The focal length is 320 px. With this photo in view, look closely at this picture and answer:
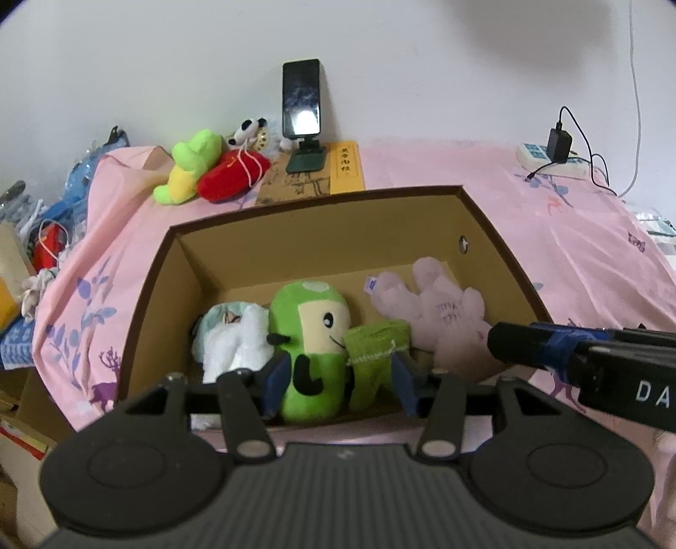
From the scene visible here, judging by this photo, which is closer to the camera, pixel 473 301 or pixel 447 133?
pixel 473 301

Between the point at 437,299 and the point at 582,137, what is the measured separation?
702 mm

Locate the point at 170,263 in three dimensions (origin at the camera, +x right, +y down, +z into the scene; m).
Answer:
(-0.183, -0.018, 0.284)

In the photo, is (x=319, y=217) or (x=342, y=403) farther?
(x=319, y=217)

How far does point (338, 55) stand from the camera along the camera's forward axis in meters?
0.49

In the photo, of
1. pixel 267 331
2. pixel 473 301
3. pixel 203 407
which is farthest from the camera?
pixel 473 301

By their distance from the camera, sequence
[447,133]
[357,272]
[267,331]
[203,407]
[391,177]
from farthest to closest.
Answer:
1. [447,133]
2. [391,177]
3. [357,272]
4. [267,331]
5. [203,407]

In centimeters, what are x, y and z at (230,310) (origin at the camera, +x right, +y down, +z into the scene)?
(-13.0, 3.2, 32.9)

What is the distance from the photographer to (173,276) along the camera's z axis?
11.39 inches

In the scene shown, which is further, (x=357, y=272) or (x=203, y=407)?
(x=357, y=272)

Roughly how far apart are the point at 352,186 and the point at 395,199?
204 mm

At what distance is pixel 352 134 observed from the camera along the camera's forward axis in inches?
24.49

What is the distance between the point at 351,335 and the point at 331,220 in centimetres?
13.6

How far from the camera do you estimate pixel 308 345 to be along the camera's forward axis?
24.0cm

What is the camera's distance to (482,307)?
288mm

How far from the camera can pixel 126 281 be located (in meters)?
0.40

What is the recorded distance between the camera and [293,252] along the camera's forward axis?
347mm

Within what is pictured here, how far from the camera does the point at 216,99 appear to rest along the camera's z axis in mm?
536

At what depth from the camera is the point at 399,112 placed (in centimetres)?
58.4

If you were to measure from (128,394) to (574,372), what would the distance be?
10.28 inches

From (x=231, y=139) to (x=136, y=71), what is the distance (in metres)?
0.30

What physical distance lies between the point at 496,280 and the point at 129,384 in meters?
0.32

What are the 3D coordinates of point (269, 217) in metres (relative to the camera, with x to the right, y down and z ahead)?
(-0.081, -0.065, 0.310)
